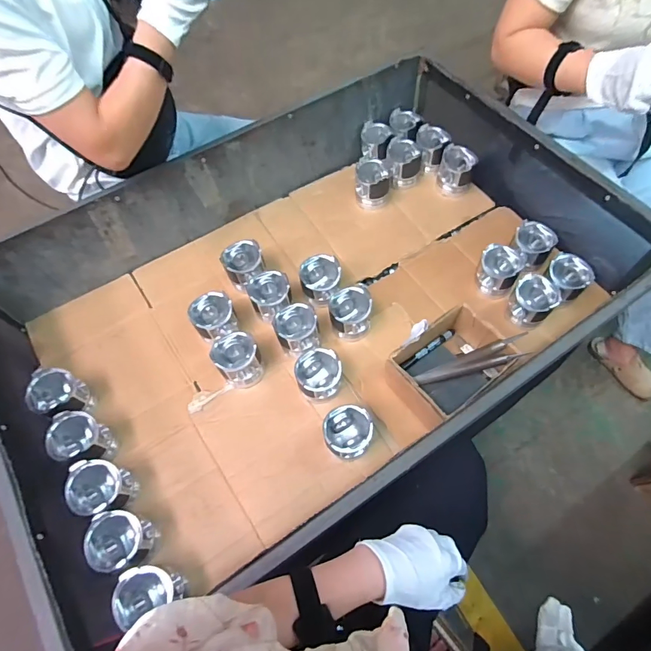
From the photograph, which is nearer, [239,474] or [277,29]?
[239,474]

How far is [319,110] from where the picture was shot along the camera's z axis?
933 millimetres

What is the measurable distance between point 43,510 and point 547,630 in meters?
0.65

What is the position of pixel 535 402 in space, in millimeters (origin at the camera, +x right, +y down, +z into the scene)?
(663, 247, 1197)

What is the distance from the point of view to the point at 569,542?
3.136 ft

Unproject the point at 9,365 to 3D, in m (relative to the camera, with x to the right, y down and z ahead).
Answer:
(-0.551, 0.076, 0.732)

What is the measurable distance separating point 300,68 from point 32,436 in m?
1.97

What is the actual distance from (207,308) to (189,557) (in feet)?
1.49

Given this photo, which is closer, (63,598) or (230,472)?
(63,598)

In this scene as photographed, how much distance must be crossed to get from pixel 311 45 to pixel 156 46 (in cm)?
186.6

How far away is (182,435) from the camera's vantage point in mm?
736

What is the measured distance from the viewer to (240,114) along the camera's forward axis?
201.8cm

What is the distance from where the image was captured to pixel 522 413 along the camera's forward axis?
1.20m

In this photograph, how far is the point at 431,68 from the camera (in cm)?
97.1

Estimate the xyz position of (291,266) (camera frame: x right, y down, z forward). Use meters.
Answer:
(-0.073, -0.126, 0.917)

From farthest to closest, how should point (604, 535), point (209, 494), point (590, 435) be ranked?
point (590, 435) → point (604, 535) → point (209, 494)

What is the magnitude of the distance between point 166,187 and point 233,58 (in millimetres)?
1853

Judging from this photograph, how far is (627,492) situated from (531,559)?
343 mm

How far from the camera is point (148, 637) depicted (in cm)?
25.9

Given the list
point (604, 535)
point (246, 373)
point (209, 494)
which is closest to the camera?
point (209, 494)

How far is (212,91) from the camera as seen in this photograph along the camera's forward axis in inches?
88.01

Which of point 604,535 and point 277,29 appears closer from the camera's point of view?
point 604,535

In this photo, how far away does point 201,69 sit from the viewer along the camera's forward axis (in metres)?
2.33
